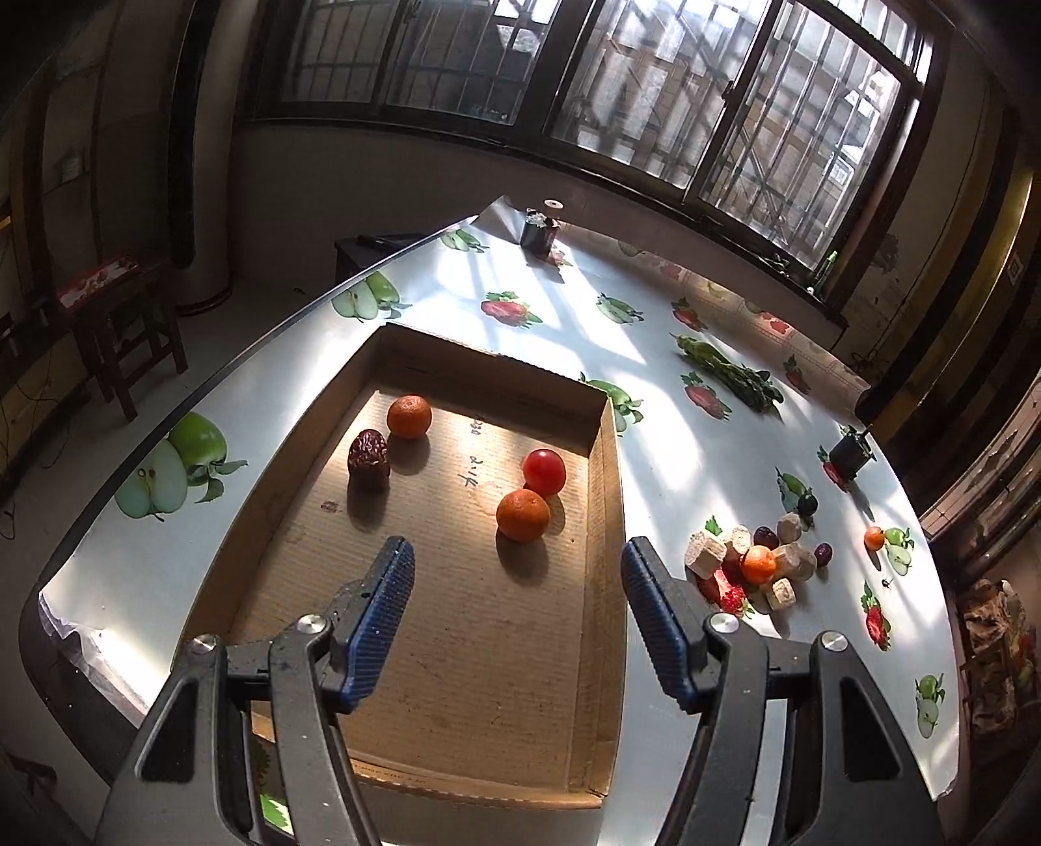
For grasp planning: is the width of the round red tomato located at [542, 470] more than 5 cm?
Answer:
no
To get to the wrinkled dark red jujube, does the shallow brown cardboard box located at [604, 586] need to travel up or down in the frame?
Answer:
up
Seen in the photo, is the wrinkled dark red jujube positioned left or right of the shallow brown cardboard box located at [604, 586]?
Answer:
left
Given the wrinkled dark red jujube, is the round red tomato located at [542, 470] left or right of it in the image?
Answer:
right
